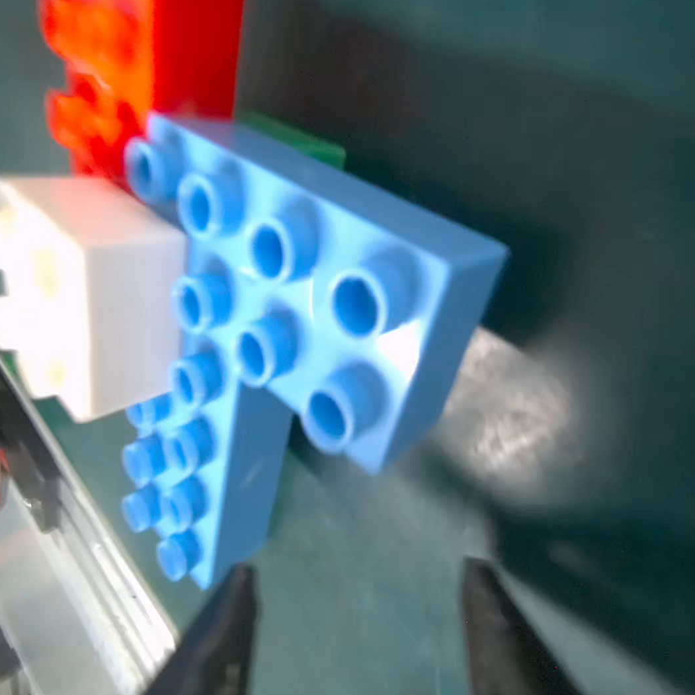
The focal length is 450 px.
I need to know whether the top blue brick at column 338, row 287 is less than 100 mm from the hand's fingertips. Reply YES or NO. YES
